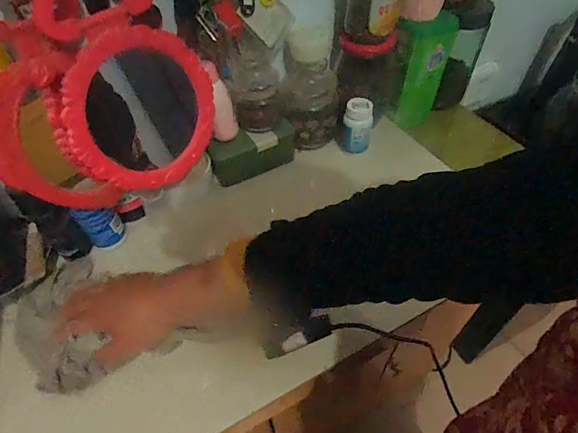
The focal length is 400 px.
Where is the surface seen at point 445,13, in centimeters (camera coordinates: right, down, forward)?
(22.7, -29.5, 58.9)

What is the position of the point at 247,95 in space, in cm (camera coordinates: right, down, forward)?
(-5.7, -16.6, 54.7)

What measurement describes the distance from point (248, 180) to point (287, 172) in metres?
0.066

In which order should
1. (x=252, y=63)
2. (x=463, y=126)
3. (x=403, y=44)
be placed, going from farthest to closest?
(x=463, y=126) > (x=403, y=44) > (x=252, y=63)

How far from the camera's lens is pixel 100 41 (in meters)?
0.416

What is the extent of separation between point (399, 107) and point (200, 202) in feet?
1.196

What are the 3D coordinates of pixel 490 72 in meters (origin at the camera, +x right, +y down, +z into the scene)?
(0.420, -0.302, 0.843)

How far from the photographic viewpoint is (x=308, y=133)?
614mm

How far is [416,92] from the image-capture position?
653 mm

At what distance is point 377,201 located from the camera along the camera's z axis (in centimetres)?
34.8

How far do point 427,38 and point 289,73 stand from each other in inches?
8.35

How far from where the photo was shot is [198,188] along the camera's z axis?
58.0 cm

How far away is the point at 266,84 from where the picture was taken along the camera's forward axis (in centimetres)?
57.1

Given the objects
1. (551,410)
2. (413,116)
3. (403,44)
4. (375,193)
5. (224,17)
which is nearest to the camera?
(551,410)

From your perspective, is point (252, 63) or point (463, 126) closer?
point (252, 63)

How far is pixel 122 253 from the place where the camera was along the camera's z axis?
52.9 cm

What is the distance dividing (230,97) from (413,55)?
27.7cm

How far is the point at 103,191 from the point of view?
457mm

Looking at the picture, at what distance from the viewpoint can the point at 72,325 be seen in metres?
0.421

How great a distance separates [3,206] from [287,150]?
379 mm

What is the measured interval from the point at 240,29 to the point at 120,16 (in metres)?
0.141

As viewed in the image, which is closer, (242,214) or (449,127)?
(242,214)

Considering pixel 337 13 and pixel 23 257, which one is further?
pixel 337 13
